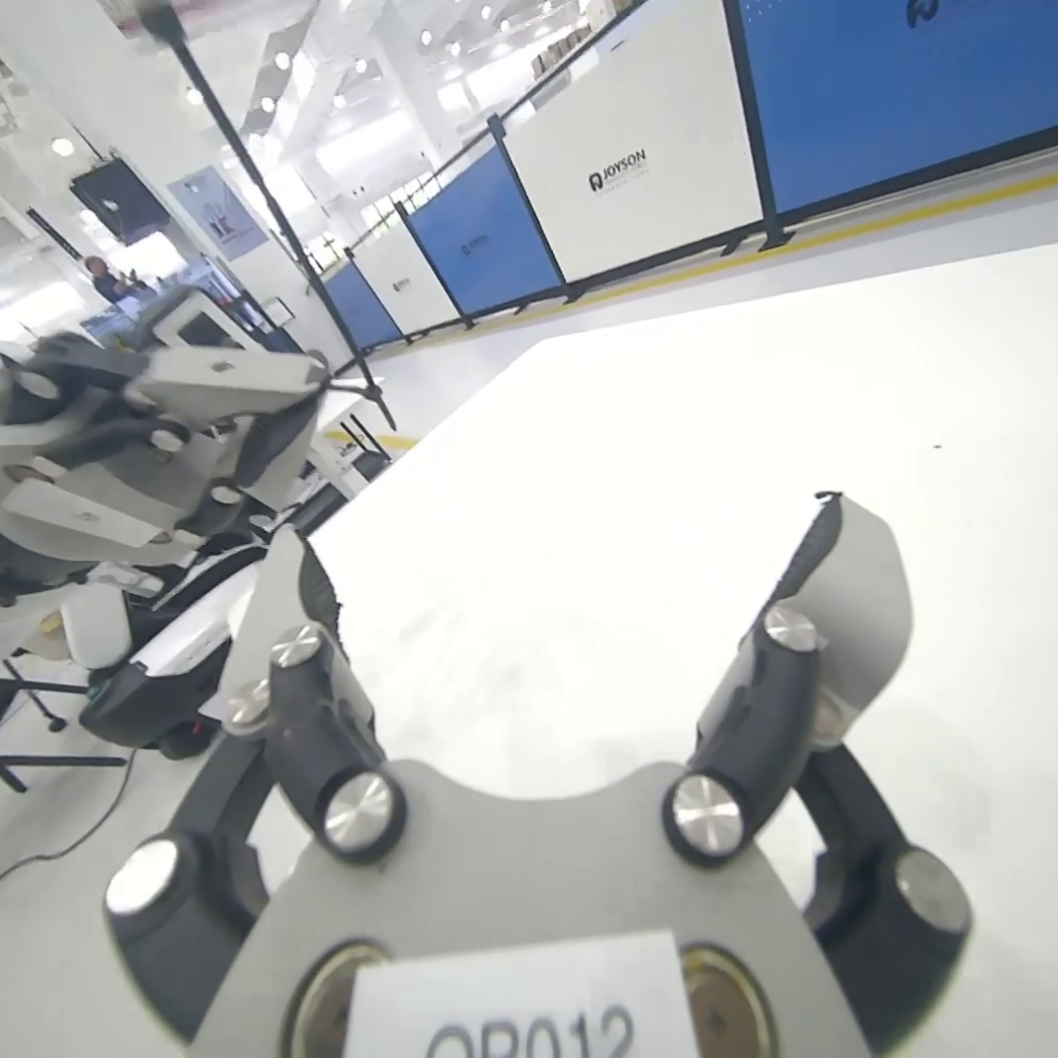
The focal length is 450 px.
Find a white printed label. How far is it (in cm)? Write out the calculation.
Pixel: (610, 997)
Endpoints: (353, 994), (685, 994)
Span in the image = 685 - 353 = 332 px
Actual span: about 3.3 cm
Depth = focal length * actual span / span in the image = 450 * 3.3 / 332 = 4.5 cm
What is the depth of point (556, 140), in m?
2.39
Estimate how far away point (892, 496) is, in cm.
23.3
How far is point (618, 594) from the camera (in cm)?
27.0
